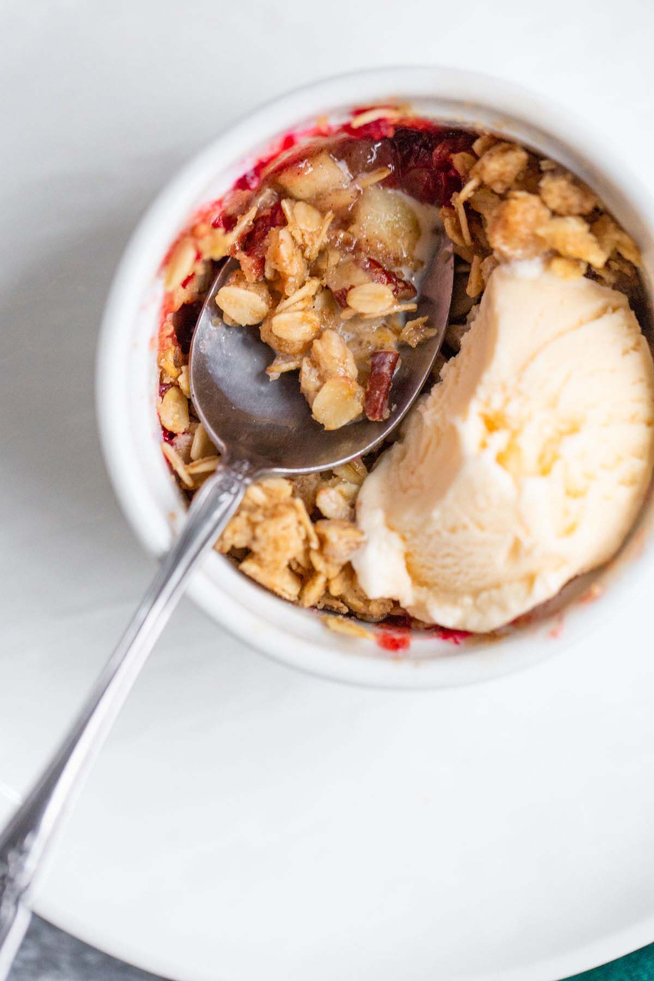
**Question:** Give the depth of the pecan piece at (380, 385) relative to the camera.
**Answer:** Roughly 21.0 cm from the viewpoint.

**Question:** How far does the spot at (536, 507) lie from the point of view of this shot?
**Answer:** The camera is 19.4 cm from the spot at (536, 507).

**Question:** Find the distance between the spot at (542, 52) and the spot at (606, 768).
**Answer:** Roughly 12.4 cm.

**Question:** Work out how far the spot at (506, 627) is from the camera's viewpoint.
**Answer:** Close to 20.2 cm.

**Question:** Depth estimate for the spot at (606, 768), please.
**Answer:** The depth is 24.1 cm.

